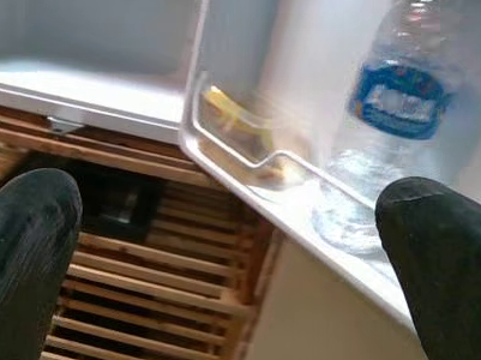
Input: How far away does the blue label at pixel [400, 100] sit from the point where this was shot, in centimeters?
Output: 29.3 centimeters
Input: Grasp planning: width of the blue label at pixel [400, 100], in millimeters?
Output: 53 millimeters
